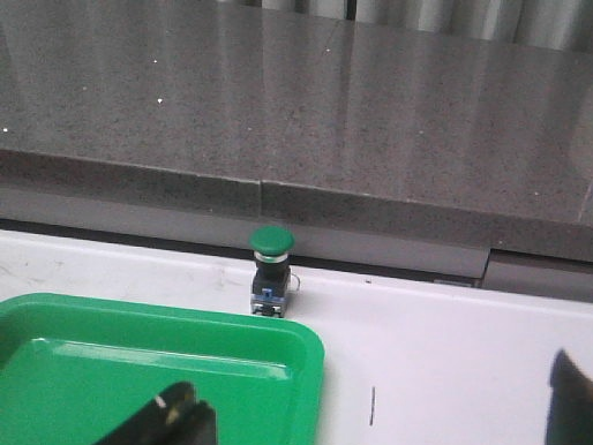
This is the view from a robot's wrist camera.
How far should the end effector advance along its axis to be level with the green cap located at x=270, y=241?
358 mm
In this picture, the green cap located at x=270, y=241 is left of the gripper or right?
left
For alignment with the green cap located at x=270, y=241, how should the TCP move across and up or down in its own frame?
left 86 mm and down 80 mm
